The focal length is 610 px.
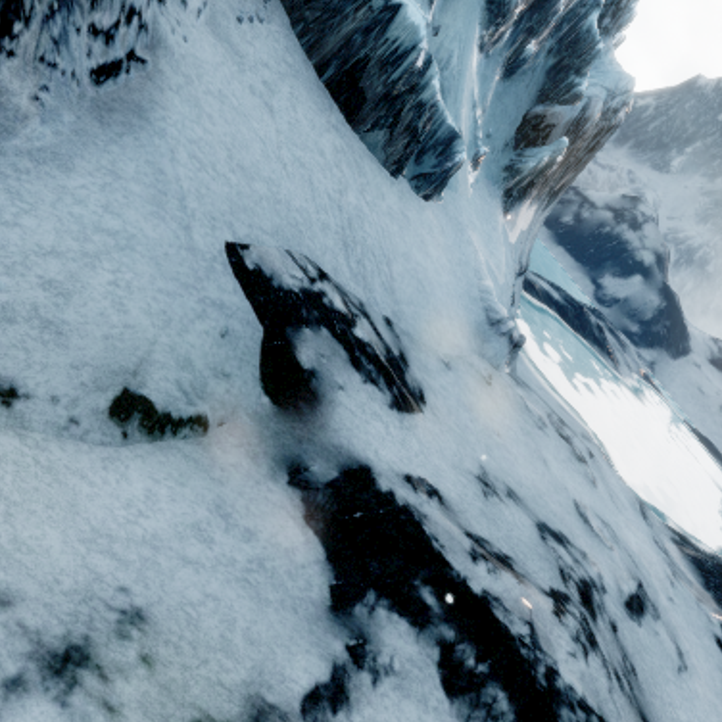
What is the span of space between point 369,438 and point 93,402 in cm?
237

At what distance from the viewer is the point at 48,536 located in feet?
9.76

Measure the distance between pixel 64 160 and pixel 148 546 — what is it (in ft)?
8.75

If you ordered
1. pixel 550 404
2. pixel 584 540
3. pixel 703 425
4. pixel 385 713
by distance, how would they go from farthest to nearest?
pixel 703 425
pixel 550 404
pixel 584 540
pixel 385 713

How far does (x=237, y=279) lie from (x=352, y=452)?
5.58 ft

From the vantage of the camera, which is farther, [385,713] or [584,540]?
[584,540]

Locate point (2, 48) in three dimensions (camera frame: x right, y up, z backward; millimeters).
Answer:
(-2245, 1934, -4150)

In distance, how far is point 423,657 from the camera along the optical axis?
3.87 meters

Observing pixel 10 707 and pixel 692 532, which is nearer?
pixel 10 707

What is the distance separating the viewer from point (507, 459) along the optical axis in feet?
25.9

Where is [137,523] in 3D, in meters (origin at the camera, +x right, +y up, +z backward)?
(-1.24, -0.92, -3.39)

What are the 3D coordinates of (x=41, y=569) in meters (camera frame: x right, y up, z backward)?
(-1.48, -0.98, -2.82)

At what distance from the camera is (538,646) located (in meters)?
4.56

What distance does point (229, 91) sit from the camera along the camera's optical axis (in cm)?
630

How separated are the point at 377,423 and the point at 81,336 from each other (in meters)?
2.63

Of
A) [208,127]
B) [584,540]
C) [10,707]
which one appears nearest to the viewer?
[10,707]

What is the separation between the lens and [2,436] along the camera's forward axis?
3200 millimetres

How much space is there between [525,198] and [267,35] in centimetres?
970

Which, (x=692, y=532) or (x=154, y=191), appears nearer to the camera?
(x=154, y=191)

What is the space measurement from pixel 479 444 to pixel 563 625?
2.68 meters

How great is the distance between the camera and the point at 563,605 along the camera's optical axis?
17.8 feet

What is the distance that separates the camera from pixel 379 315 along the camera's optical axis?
24.2ft

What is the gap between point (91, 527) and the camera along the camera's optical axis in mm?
3174
